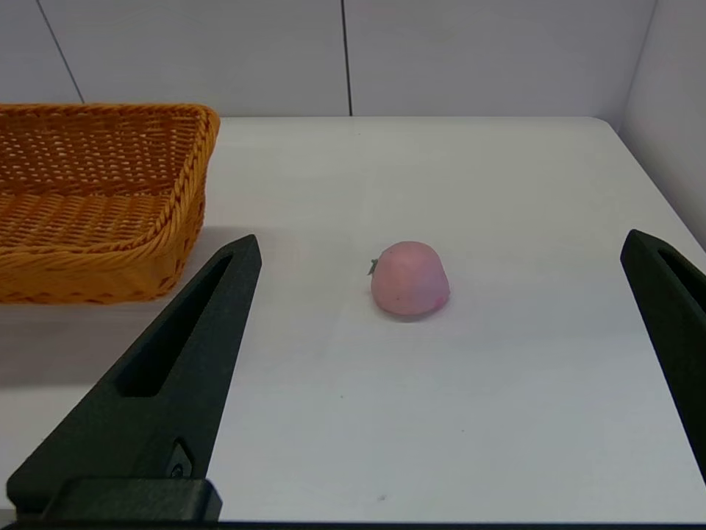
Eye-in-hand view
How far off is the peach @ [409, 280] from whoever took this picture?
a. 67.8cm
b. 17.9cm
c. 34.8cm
c.
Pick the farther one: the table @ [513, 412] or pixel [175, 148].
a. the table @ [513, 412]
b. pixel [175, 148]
b.
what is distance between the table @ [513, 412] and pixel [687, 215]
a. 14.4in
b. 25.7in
a.
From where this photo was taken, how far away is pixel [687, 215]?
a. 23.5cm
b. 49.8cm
b.
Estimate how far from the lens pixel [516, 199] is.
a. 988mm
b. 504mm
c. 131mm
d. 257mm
b.
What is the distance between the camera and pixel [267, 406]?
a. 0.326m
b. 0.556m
a.
